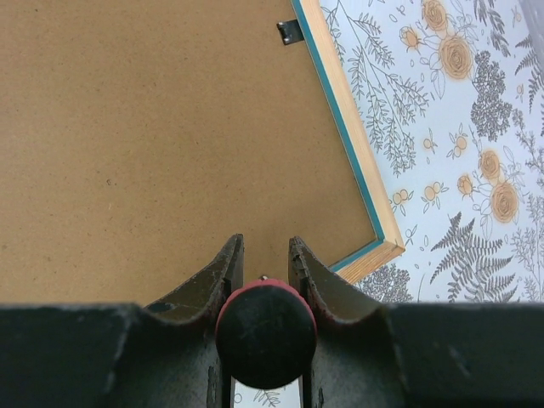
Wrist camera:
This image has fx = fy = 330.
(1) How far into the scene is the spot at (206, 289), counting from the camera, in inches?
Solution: Somewhere near 3.5 in.
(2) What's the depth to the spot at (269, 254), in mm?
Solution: About 221 mm.
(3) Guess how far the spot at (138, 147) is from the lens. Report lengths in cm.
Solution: Maybe 19.1 cm.
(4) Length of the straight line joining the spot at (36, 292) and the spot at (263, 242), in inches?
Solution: My estimate is 5.1 in.
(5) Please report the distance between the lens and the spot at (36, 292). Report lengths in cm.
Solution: Depth: 17.2 cm.
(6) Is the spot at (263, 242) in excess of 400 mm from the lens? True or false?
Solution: False.
